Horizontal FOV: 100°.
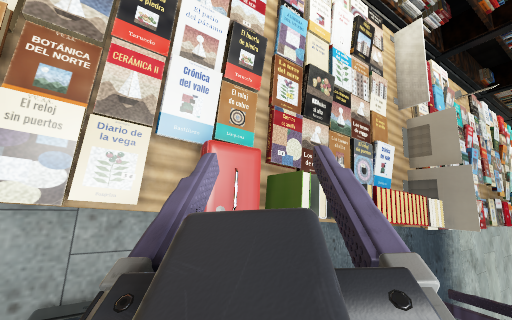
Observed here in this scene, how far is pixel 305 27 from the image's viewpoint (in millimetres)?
892

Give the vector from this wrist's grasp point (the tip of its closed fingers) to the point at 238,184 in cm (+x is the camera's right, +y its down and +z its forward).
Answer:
(-5.4, 6.7, 41.8)

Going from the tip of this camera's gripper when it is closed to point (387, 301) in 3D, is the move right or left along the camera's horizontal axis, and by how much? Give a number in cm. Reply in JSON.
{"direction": "right", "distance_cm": 2.3}

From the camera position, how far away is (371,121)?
3.537 ft

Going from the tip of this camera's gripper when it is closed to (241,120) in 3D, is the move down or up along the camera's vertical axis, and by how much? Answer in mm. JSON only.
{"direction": "up", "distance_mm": 125}

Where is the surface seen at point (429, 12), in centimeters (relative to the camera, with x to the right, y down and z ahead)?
(147.0, -125.0, 184.6)

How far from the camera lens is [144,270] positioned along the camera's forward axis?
7.4 cm

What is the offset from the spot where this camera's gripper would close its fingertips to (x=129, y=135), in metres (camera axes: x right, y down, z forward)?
(-0.307, -0.057, 0.348)

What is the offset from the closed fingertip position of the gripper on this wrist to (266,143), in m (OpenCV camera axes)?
(0.030, -0.056, 0.587)

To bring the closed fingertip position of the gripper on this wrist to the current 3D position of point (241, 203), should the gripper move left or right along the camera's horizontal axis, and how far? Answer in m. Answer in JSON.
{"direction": "left", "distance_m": 0.046}

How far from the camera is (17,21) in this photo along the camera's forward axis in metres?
0.464

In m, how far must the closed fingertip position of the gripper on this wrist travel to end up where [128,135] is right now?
0.467

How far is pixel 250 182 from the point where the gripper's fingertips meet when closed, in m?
0.443

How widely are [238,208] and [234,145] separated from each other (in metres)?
0.170

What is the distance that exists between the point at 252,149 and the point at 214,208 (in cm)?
19.6

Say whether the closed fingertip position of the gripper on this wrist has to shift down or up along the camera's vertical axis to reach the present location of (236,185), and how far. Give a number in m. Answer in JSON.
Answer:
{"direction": "down", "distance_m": 0.068}

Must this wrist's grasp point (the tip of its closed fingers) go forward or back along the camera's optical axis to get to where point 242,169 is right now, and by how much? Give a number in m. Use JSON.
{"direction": "forward", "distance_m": 0.430}

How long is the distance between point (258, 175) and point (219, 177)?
0.119m

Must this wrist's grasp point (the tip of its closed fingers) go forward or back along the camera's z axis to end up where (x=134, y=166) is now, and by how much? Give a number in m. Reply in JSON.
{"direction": "forward", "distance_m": 0.344}

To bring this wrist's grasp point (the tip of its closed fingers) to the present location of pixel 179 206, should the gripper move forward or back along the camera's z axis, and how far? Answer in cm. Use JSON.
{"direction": "back", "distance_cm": 6.1}
